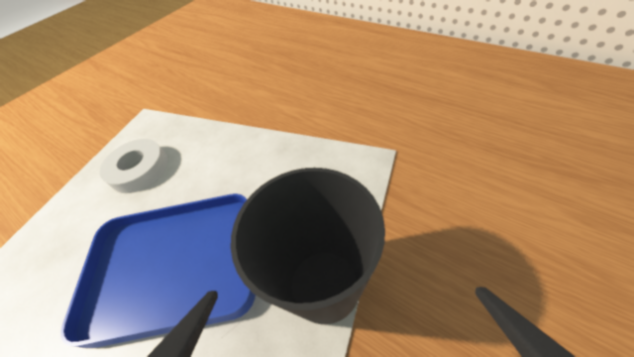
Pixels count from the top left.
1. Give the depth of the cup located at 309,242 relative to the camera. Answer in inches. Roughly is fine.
10 in
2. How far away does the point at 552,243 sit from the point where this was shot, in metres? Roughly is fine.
0.25 m
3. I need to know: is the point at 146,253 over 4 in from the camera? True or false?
true
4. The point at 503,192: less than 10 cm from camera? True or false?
false
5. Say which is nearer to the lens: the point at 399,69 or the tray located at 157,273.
the tray located at 157,273
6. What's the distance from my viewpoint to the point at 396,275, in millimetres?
245 mm
